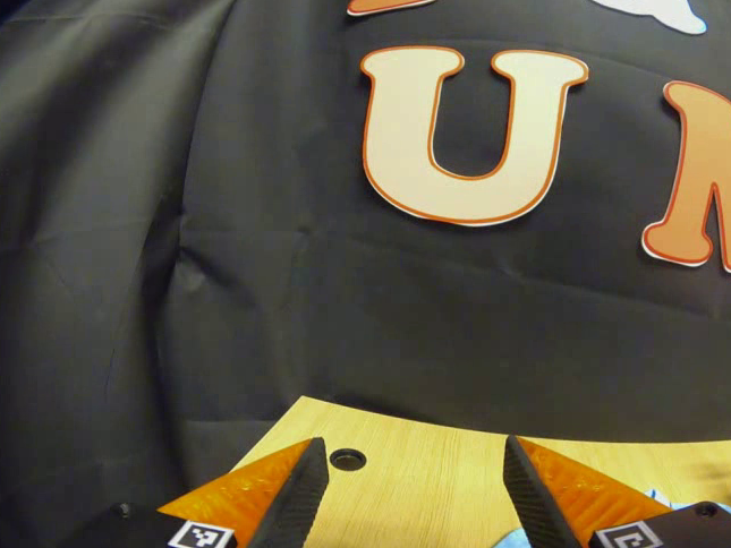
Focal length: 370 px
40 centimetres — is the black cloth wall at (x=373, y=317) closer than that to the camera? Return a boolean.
false
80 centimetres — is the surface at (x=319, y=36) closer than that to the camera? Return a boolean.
true
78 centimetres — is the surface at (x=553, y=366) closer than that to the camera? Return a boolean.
true
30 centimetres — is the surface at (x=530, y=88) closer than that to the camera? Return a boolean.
false
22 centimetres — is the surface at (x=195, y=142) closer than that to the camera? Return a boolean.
false
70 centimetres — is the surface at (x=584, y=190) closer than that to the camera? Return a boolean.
true
